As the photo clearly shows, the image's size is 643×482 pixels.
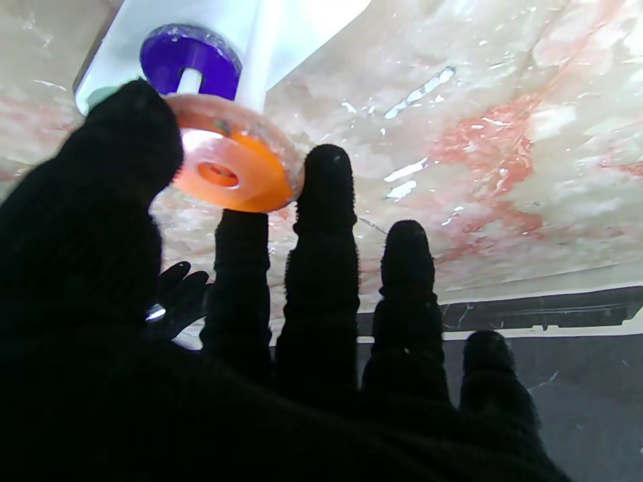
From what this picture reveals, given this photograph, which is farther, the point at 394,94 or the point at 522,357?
the point at 522,357

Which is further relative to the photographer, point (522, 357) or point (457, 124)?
point (522, 357)

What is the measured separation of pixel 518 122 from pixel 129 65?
0.255 m

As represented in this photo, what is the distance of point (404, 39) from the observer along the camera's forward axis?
0.651 feet

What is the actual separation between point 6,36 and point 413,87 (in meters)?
0.241

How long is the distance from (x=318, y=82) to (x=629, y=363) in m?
0.489

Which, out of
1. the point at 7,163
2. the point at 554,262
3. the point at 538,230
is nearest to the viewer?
the point at 7,163

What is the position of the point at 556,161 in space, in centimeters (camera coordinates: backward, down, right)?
(-29.5, -6.2, 18.4)

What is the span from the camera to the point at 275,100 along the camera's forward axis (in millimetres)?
240

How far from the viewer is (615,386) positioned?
0.442 metres

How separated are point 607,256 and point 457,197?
255mm

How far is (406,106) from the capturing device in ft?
0.801

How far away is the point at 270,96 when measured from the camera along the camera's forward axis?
0.236m

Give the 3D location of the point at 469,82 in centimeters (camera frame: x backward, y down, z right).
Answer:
(-22.5, -9.7, 9.0)

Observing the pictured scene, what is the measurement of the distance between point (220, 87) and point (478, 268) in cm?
42.4

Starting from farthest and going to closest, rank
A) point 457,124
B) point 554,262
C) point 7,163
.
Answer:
point 554,262 → point 7,163 → point 457,124

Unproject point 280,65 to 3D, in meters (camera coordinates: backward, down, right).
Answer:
(-0.209, -0.101, -0.024)

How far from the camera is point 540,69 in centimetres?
21.6

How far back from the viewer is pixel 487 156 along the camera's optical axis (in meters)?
0.291

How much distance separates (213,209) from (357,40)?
218 millimetres

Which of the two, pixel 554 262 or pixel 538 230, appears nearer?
pixel 538 230

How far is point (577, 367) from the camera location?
0.475m

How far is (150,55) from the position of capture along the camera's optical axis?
191 millimetres
